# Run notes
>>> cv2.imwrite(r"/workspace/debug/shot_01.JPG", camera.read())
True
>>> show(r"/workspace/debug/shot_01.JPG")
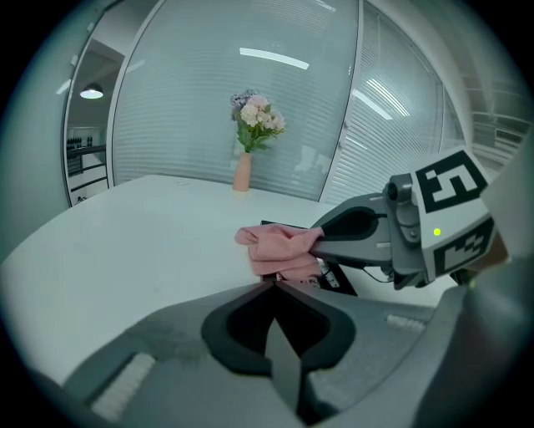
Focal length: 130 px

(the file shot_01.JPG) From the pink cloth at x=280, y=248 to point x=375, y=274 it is 18.9 cm.
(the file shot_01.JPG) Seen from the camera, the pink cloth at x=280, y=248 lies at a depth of 14.3 cm.
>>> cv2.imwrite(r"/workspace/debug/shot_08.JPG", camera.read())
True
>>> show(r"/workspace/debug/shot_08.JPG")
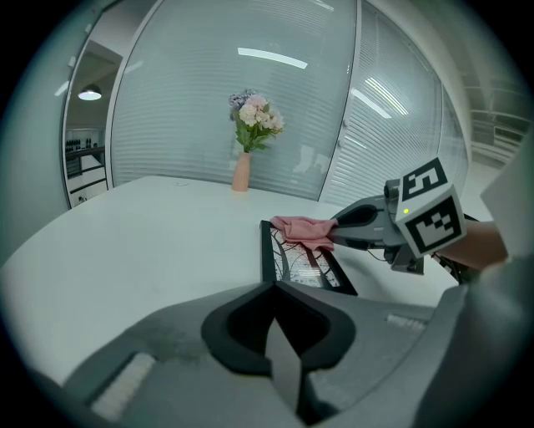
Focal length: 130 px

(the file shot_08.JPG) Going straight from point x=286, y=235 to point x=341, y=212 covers 11.0 cm.
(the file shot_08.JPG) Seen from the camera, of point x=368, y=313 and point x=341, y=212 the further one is point x=341, y=212.
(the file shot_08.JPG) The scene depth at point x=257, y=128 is 29.4 cm.
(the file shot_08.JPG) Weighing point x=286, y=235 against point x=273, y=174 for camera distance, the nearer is point x=286, y=235.
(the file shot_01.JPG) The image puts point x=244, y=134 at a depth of 32.5 cm.
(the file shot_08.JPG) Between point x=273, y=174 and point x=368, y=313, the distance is 51.3 cm.
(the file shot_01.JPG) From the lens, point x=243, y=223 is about 23.3 cm away.
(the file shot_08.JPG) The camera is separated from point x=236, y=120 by 31.5 cm.
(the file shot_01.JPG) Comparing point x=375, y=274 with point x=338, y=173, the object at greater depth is point x=338, y=173.
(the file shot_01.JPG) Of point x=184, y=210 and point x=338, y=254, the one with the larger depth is point x=184, y=210.
